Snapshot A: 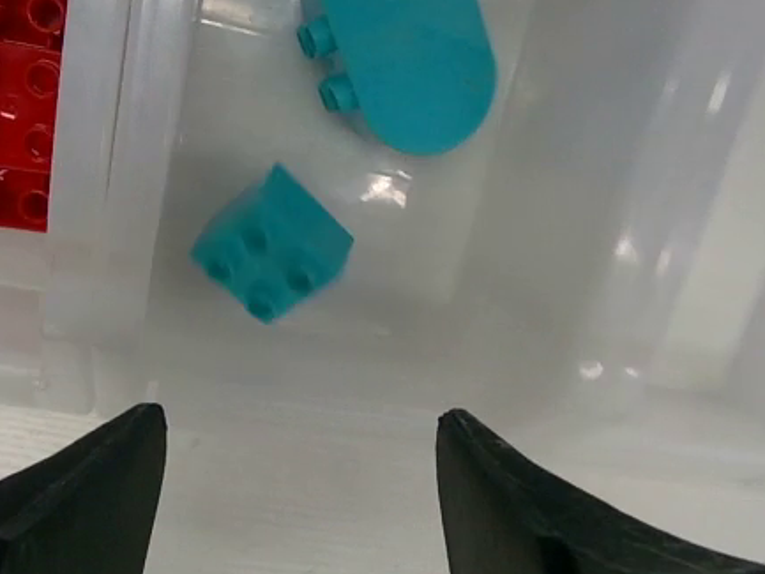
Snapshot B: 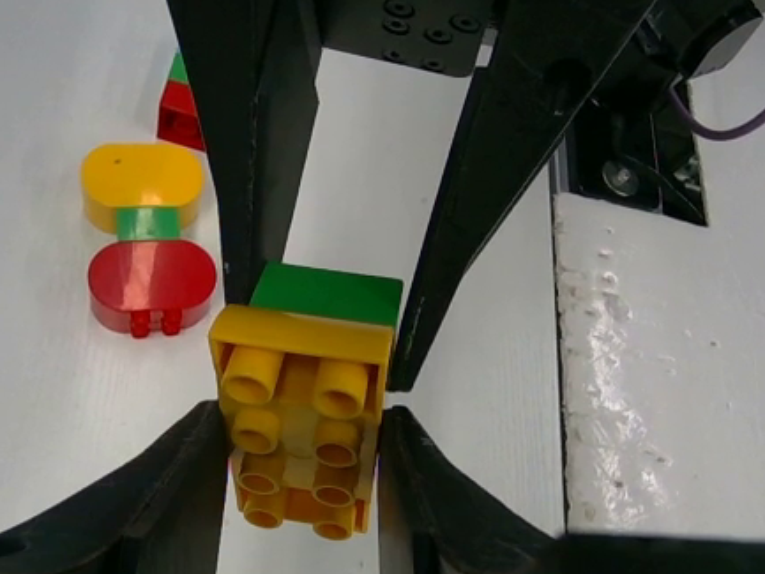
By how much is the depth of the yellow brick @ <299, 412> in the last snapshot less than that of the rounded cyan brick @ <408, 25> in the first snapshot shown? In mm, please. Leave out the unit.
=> 46
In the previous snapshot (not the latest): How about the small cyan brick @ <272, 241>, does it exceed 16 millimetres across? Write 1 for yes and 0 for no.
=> 1
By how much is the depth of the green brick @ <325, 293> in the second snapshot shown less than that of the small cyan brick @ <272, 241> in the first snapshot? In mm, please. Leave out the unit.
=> 40
